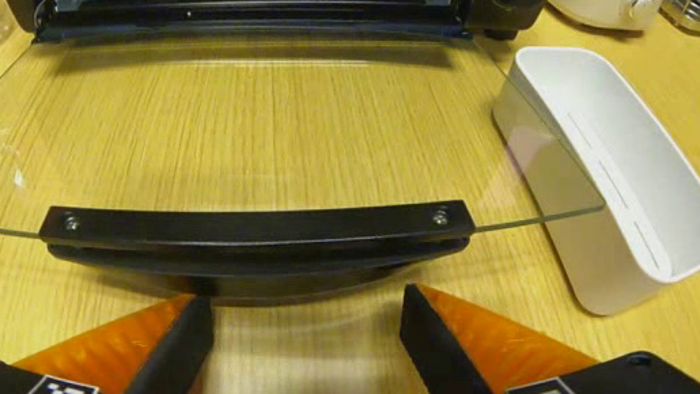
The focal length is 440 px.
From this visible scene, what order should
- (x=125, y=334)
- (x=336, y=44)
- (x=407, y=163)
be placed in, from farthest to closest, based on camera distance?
(x=336, y=44) → (x=407, y=163) → (x=125, y=334)

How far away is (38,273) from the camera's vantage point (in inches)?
5.84

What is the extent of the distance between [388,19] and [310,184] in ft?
0.410

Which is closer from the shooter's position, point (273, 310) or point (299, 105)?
point (273, 310)

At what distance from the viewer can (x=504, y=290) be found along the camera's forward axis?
17.8 cm

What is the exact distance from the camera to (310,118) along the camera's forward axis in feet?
0.732

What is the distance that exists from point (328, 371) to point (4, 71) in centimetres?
28.7

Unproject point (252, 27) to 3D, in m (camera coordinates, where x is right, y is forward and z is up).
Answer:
(-0.056, 0.228, 0.110)

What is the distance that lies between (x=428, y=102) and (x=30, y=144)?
0.227 m

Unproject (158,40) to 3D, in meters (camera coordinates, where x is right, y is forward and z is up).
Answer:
(-0.128, 0.250, 0.114)

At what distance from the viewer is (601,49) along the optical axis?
297 millimetres

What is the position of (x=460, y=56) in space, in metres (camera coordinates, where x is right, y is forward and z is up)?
(0.075, 0.269, 0.103)

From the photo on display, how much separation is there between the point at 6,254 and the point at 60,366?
0.102 m

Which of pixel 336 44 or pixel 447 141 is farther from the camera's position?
pixel 336 44

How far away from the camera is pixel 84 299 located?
0.484ft

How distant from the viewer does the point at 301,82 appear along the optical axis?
0.788 ft

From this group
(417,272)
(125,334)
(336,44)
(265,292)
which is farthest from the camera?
(336,44)

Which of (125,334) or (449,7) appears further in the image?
(449,7)

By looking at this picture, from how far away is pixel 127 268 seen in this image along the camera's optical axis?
12.7 centimetres

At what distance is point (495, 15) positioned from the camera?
23.3cm

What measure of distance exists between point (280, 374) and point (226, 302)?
0.125 feet

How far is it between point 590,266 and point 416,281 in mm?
75

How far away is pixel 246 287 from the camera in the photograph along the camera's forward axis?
141 millimetres
